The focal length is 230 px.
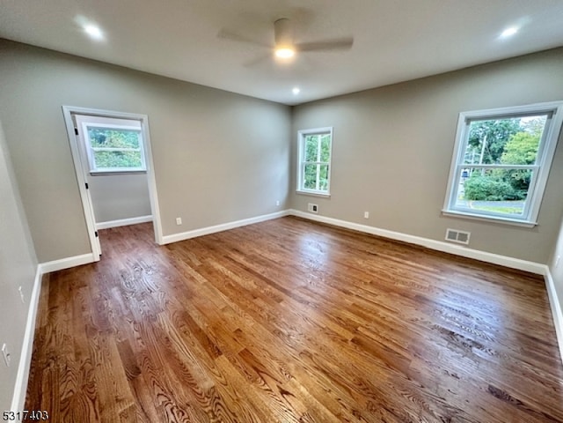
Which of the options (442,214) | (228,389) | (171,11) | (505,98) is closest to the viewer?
(228,389)

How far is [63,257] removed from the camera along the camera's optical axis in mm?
3012

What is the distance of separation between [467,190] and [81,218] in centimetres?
545

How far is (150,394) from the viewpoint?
140 centimetres

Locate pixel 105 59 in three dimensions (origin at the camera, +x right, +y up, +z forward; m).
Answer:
(-2.24, 1.92, 2.90)

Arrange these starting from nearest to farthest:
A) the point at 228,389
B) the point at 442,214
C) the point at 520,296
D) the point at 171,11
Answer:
the point at 228,389 → the point at 171,11 → the point at 520,296 → the point at 442,214

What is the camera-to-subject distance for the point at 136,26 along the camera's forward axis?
2.17 m

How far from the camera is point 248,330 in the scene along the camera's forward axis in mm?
1943

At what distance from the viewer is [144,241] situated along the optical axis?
4.06m

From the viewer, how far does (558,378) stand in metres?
1.51

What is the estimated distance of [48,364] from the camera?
159cm

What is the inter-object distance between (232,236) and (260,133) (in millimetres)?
2289

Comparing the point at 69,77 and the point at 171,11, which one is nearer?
the point at 171,11

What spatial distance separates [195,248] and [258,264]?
1.24 m

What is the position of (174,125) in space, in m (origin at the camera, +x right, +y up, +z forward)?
(-1.74, 1.40, 3.73)

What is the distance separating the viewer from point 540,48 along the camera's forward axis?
8.38 ft

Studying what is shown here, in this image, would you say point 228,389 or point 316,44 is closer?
point 228,389

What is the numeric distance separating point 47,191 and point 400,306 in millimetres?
4250

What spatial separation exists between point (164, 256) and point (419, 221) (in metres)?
4.07

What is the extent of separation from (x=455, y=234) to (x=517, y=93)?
1922mm

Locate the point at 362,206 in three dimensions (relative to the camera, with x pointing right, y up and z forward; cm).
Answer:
(160, 9, 450)

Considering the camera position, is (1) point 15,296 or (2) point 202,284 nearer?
(1) point 15,296

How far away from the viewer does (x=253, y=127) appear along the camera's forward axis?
15.7 ft
